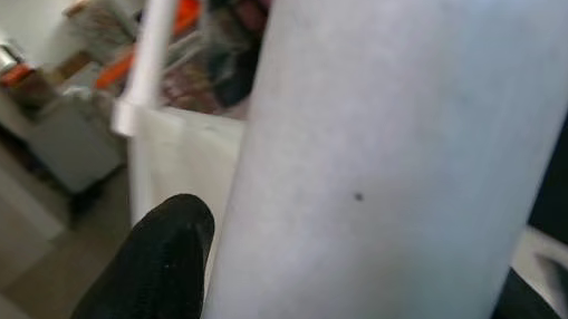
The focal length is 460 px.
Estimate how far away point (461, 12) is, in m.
0.052
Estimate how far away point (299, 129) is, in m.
0.057
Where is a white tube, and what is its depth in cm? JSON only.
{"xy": [437, 11], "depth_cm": 5.2}
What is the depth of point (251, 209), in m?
0.062
